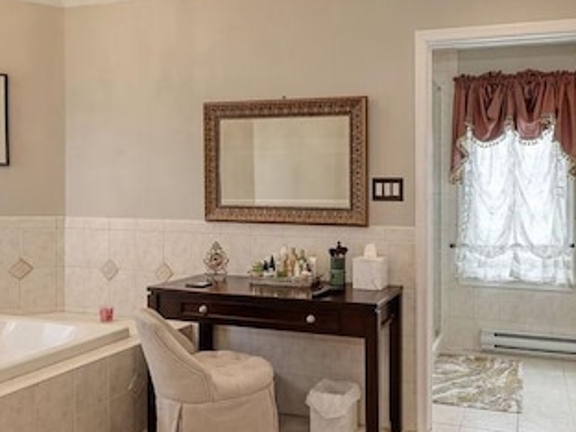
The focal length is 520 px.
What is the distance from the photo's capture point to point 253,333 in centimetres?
314

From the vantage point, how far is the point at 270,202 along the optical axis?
10.0 ft

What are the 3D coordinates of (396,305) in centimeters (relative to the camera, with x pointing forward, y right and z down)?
(268, 57, 46)

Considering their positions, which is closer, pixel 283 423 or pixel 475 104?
pixel 283 423

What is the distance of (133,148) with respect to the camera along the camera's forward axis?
3449 mm

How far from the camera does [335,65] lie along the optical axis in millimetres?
2835

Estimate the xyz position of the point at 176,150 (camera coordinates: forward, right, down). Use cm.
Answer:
(331, -66, -41)

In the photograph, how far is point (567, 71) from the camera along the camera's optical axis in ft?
11.5

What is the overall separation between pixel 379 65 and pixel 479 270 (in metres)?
2.06

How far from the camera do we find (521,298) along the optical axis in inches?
154

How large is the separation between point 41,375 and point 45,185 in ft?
4.96

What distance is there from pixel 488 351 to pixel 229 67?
2.90m

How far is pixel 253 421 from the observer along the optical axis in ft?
7.58

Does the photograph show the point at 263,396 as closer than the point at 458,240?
Yes

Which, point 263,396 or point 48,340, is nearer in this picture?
point 263,396

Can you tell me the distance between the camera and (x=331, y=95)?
2.85 meters

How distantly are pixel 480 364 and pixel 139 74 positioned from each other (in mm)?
3118

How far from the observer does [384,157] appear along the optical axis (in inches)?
108

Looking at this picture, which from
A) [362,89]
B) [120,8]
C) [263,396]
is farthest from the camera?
[120,8]

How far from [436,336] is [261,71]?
8.02 ft

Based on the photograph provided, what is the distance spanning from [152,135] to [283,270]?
1.25 metres

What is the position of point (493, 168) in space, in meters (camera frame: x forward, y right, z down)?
(3.85, 1.61, -0.37)

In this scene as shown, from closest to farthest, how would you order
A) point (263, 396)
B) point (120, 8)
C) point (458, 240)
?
point (263, 396) < point (120, 8) < point (458, 240)
